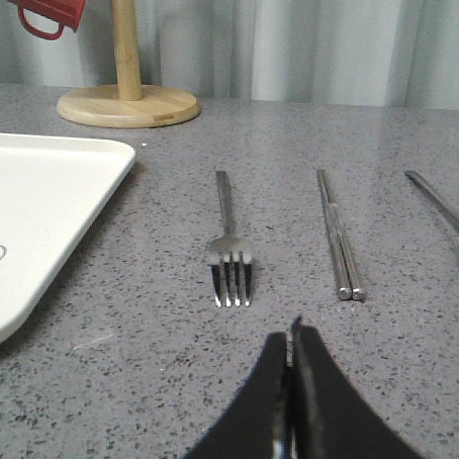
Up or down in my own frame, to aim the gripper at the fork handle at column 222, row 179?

Go down.

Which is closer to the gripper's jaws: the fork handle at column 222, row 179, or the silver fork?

The silver fork is nearer.

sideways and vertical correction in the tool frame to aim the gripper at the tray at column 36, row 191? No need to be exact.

Move the gripper 7 inches to the left and 1 inch down.

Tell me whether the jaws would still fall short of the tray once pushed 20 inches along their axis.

Nope

